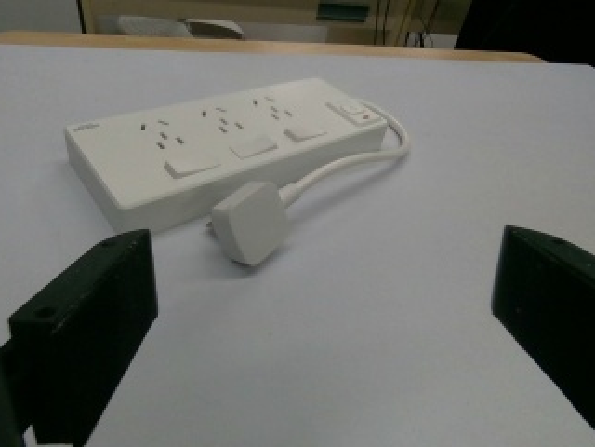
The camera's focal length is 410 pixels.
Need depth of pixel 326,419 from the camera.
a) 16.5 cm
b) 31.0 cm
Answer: a
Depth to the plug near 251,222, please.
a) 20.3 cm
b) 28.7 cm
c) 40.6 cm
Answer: a
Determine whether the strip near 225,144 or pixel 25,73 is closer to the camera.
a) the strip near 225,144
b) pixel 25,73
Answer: a
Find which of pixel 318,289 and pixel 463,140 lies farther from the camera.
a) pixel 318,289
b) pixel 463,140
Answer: b
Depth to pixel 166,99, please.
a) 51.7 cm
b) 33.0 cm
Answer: b
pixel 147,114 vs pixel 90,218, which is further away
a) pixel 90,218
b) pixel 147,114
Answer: b
